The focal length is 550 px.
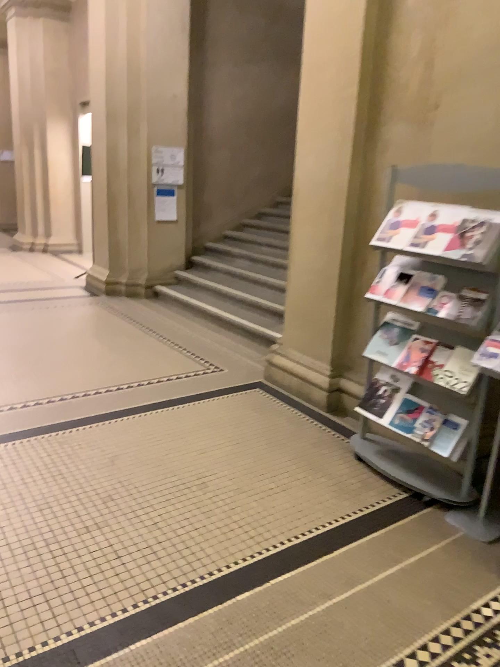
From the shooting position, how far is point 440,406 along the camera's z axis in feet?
9.21

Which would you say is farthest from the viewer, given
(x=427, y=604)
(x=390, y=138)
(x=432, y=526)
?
(x=390, y=138)

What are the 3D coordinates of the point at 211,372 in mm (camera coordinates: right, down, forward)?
(-298, 363, 4328)

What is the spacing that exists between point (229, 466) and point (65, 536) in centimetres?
95

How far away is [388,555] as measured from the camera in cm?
232

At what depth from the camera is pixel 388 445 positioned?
3098 millimetres

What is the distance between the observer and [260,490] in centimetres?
276

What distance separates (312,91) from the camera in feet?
11.8

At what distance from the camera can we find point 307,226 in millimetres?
3805

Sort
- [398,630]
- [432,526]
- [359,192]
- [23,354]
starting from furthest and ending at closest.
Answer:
[23,354] → [359,192] → [432,526] → [398,630]

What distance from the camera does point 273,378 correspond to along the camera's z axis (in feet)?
13.7

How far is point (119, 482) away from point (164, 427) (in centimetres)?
67

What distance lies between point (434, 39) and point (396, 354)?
169cm

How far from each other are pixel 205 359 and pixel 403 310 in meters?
2.13

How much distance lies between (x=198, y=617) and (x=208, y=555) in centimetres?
33

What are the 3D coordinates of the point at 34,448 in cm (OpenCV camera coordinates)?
(-118, 67, 303)

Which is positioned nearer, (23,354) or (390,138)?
(390,138)

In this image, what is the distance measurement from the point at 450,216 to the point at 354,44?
1.40m

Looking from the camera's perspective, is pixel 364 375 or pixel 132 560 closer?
pixel 132 560

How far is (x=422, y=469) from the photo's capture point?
114 inches

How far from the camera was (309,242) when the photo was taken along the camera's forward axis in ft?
12.5

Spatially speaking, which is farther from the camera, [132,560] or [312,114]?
[312,114]

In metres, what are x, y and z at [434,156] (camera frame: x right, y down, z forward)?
(0.99, -0.91, 2.96)
